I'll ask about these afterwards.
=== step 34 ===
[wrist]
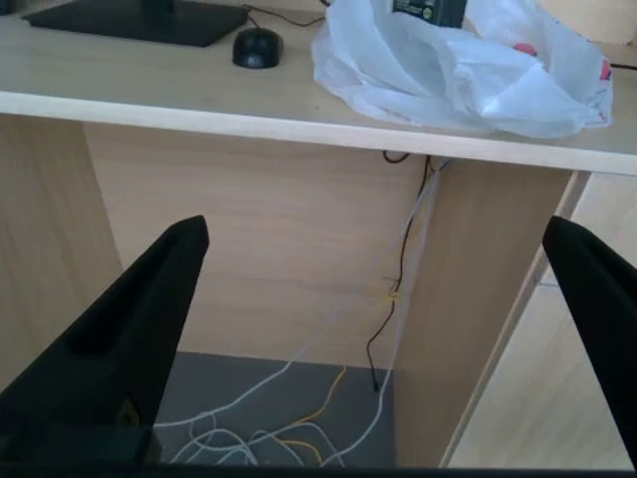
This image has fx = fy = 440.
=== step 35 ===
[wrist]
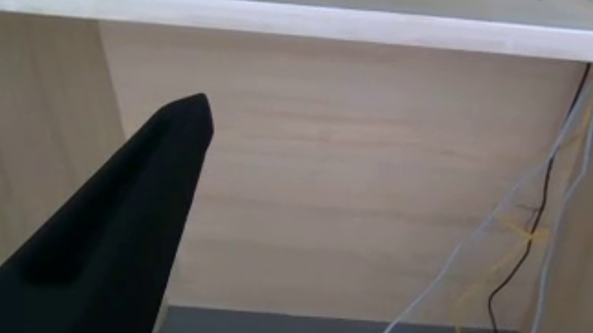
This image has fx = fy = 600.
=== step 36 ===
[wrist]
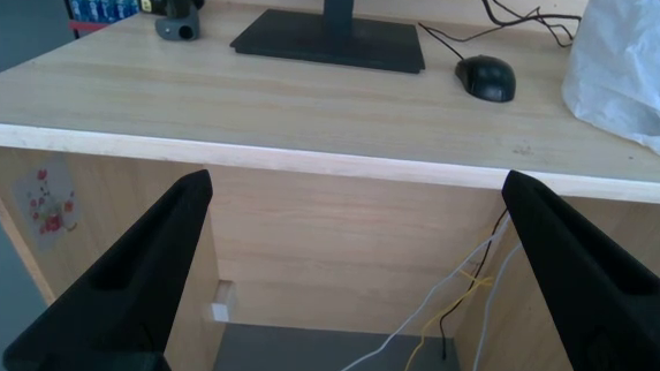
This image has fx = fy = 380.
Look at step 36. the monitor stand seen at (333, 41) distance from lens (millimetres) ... 464
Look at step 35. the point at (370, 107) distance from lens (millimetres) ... 866
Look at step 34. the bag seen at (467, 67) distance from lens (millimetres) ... 267
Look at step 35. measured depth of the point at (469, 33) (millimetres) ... 297
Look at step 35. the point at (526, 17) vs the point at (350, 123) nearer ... point at (526, 17)
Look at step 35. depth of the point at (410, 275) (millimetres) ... 1090
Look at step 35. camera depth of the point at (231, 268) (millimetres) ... 1175
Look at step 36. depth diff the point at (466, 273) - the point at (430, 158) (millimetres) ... 671
